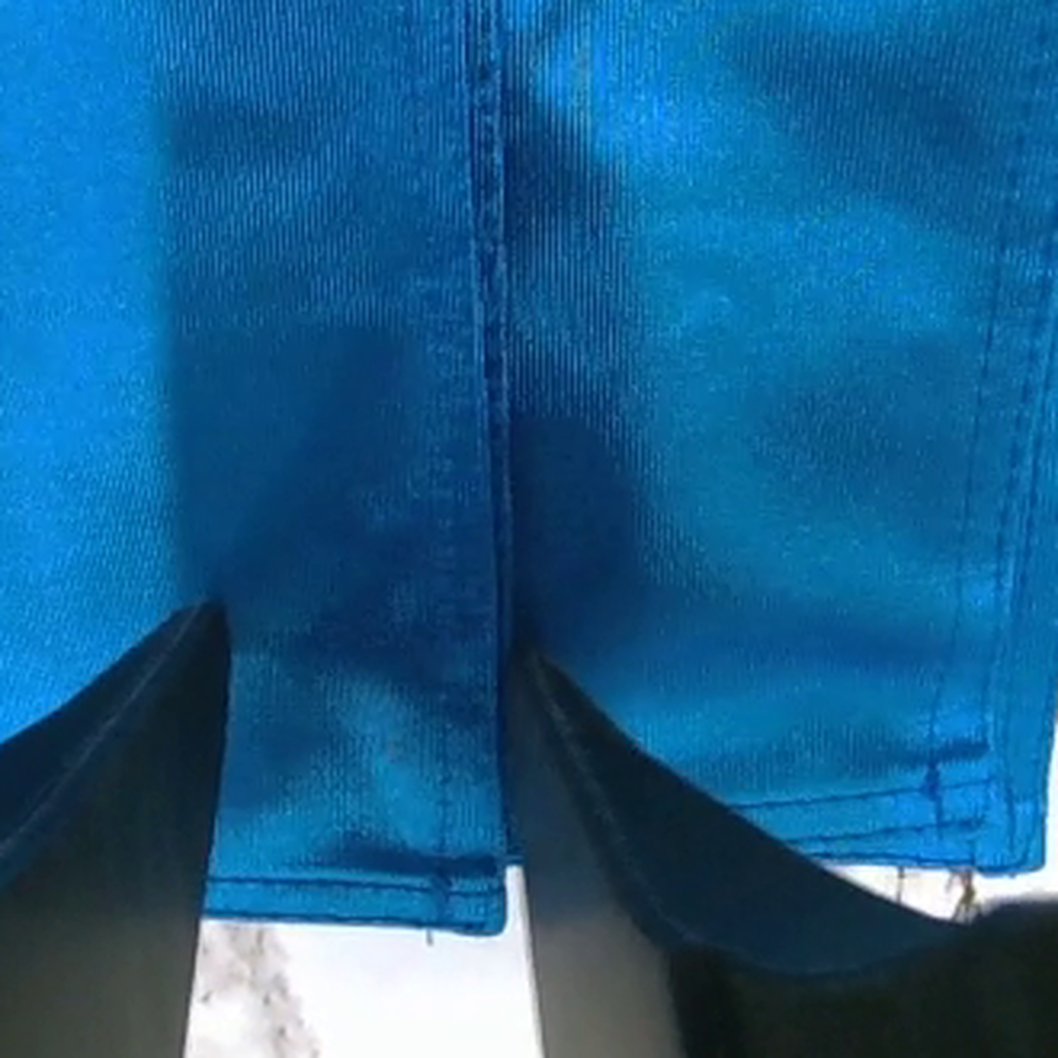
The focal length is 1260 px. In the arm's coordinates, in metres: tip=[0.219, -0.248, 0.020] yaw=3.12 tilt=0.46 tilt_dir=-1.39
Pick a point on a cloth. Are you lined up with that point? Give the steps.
Cloth: pixel (434, 203)
Spot straight below the gripper: (360, 659)
Error right in the picture ≈ 0.010 m
Error up in the picture ≈ 0.055 m
Picture right, in the arm's axes = (cos(yaw), sin(yaw)) = (cos(3.12), sin(3.12)) = (-1.000, 0.022)
Picture up, in the arm's axes = (-sin(yaw), cos(yaw)) = (-0.022, -1.000)
Move = error right · picture right + error up · picture up = 0.010 · (-1.000, 0.022) + 0.055 · (-0.022, -1.000) = (-0.011, -0.055) m
Target = tip + move = (0.219, -0.248) + (-0.011, -0.055) = (0.208, -0.303) m
Distance to move = √((-0.011)² + (-0.055)²) = 0.056 m
Lined up (within 0.02 m)? 0.056 ≥ 0.02, so no
